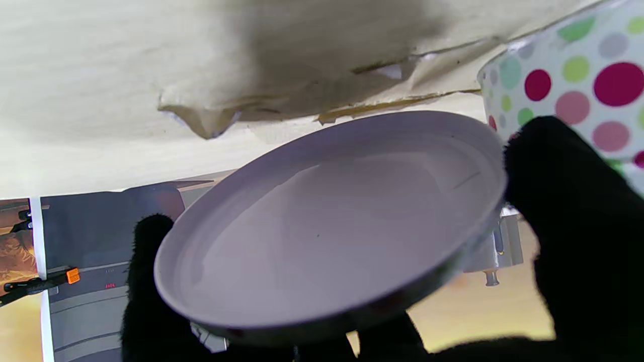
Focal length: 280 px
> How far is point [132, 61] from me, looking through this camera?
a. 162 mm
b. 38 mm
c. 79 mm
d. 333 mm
c
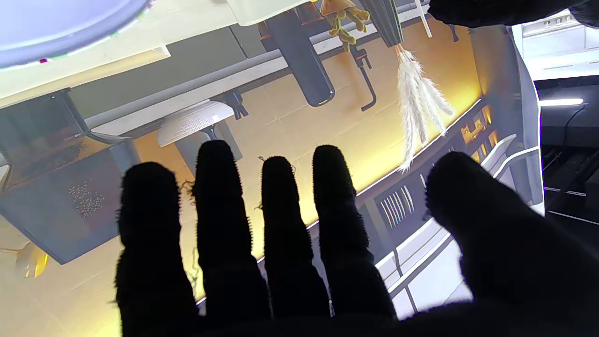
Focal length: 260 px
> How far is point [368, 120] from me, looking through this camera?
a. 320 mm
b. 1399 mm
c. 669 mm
c
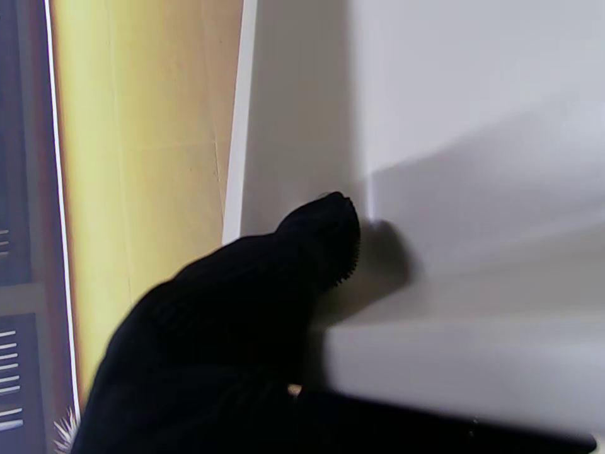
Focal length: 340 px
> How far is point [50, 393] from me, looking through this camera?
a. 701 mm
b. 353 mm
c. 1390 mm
b
